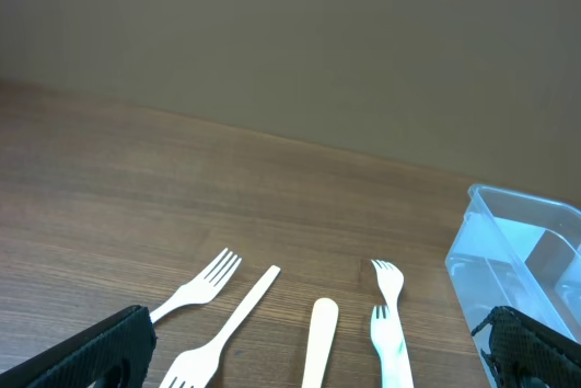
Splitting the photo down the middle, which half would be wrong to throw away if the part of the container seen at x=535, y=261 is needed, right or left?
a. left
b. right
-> b
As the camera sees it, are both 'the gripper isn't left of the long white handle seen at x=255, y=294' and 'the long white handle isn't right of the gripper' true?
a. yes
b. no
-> a
